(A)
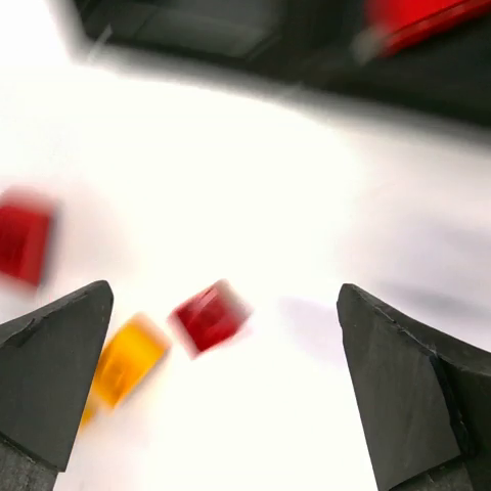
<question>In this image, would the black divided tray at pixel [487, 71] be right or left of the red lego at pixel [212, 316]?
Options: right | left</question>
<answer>right</answer>
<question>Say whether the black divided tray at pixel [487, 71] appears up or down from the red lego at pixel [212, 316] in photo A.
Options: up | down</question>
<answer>up</answer>
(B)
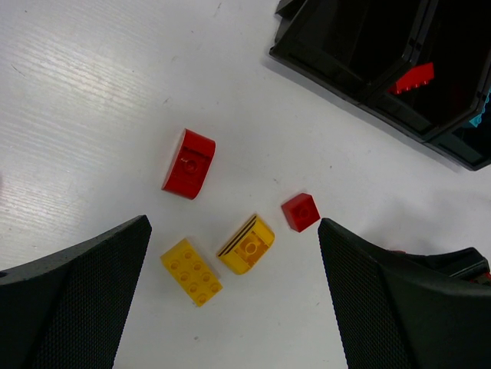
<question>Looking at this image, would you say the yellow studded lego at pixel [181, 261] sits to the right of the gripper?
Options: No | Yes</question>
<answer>No</answer>
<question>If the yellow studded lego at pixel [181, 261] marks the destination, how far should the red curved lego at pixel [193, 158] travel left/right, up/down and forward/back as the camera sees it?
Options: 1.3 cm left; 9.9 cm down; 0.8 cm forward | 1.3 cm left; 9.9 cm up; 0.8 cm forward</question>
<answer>1.3 cm left; 9.9 cm down; 0.8 cm forward</answer>
